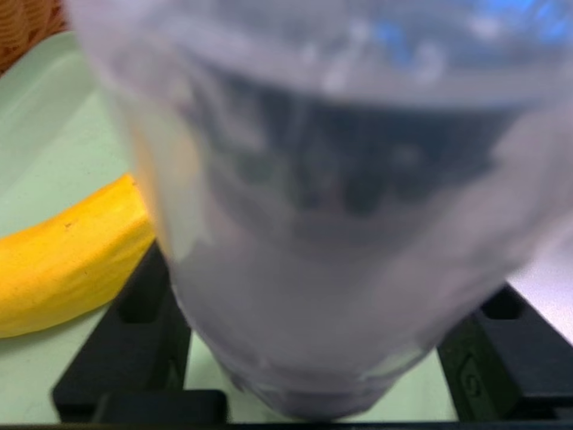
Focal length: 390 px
Give the range difference of the spot at (61, 366) relative to the spot at (132, 378). Measure in mm.
51
How far apart, point to point, are the banana at (22, 269) and the spot at (61, 366)? Measure in mm.
44
In this image, which is closer: the banana at (22, 269) or the spot at (70, 156)?
banana at (22, 269)
I'd like the distance from the camera to the spot at (463, 392). Measure in mm.
125
I'm wondering how far the spot at (542, 309) is from the spot at (463, 392). Measure in mm.
80
